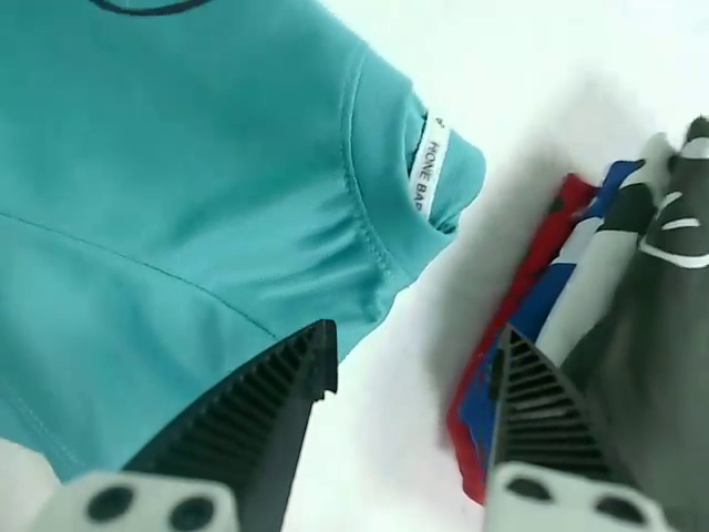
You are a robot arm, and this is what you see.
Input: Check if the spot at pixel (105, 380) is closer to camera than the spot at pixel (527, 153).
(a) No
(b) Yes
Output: (b)
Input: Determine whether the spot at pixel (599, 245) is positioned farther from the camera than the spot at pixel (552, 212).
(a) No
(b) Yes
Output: (a)
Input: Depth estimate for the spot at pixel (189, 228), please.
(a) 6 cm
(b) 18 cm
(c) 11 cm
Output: (b)
